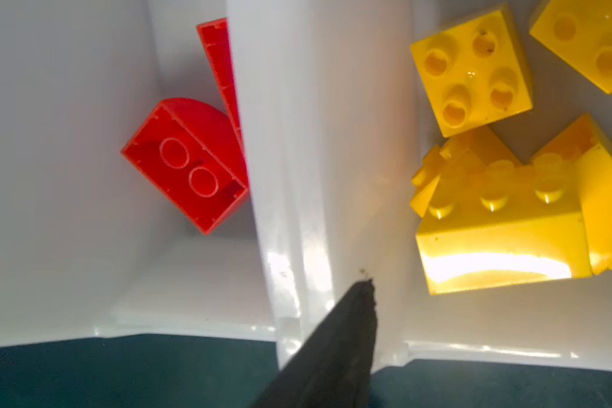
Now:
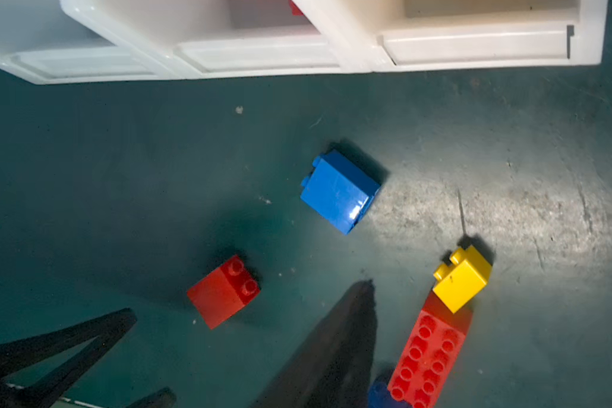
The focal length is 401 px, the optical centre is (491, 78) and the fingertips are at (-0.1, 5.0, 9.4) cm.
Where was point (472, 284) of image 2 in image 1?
out of view
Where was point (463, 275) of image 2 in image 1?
out of view
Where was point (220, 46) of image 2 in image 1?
[171, 316]
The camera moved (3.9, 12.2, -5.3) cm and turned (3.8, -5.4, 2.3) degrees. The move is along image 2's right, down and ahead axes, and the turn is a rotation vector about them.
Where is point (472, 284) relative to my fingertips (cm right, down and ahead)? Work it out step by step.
Same point in image 1: out of view, so can't triangulate
Estimated depth ≈ 24.4 cm
Right of the camera ≈ -1.2 cm
Down from the camera ≈ 11.8 cm
From the fingertips = (right, down, depth) − fingertips = (-1.2, 11.8, 24.4) − (-0.1, 5.0, 9.4) = (-1.1, 6.8, 15.0) cm
Between the fingers? no
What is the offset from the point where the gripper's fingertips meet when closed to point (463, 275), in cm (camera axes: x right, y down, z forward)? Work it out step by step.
Same point in image 1: out of view, so can't triangulate
Estimated depth ≈ 24.3 cm
Right of the camera ≈ -1.7 cm
Down from the camera ≈ 11.2 cm
From the fingertips = (right, down, depth) − fingertips = (-1.7, 11.2, 24.3) − (-0.1, 5.0, 9.4) = (-1.6, 6.2, 14.9) cm
Between the fingers? no
